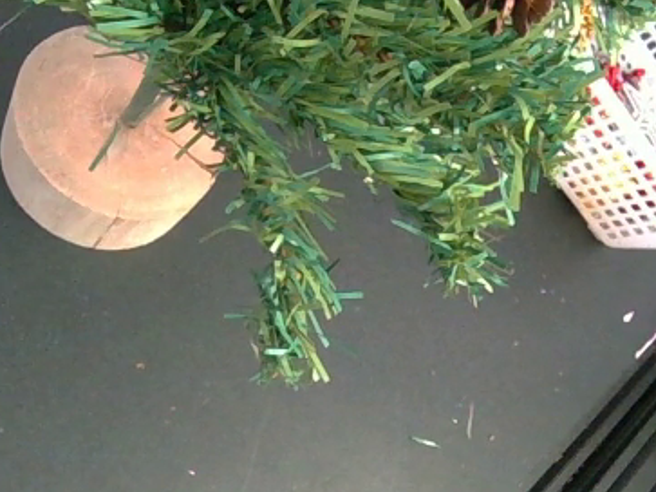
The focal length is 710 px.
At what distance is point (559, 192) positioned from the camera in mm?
541

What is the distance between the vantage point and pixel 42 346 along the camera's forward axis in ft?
1.086

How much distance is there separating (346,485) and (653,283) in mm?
339

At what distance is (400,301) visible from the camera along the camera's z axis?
0.440 m

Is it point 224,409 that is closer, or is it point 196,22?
point 196,22

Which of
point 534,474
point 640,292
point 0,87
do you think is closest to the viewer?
point 0,87

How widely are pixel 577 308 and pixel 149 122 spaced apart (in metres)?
0.341

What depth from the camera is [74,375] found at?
13.16 inches

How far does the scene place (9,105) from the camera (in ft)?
1.080

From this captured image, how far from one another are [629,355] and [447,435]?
0.198 metres

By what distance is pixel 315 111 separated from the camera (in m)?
0.231

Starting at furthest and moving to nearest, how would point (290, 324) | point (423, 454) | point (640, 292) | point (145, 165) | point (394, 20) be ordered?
point (640, 292) > point (423, 454) > point (145, 165) > point (290, 324) > point (394, 20)

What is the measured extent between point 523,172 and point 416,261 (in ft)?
0.925

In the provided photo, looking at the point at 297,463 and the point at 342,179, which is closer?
the point at 297,463

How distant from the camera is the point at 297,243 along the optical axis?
0.210 meters

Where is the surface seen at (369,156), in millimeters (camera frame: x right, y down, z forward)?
(13, -27, 224)

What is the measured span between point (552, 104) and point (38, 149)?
0.224 m

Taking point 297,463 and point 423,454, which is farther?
point 423,454

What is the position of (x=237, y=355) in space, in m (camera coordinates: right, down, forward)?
(-0.048, 0.058, 0.377)

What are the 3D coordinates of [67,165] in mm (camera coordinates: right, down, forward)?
(-110, -34, 313)

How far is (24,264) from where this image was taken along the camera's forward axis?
13.32 inches

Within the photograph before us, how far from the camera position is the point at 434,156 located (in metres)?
0.206

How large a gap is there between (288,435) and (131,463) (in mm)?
84
